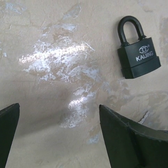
How much farther forward along the approach axis is the black padlock at (138, 56) than the fingertips?
1) 76 mm
2) 42 mm
1)
State the lateral offset of the black padlock at (138, 56) with respect to the gripper tips.
1) right: 111 mm
2) left: 111 mm
1)
